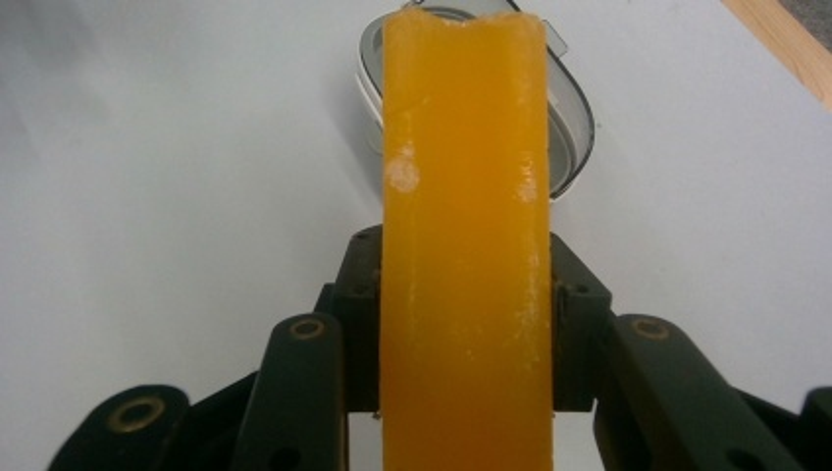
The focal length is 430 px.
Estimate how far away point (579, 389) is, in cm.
7.9
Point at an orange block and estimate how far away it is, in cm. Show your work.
Location: (466, 269)
Endpoints: (383, 239), (548, 239)
Apparent span = 548 - 383 = 165 px
Physical span ≈ 2.9 cm
Depth = focal length * physical span / apparent span = 430 * 2.9 / 165 = 7.6 cm
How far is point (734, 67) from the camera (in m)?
0.267
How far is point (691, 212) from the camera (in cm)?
23.9
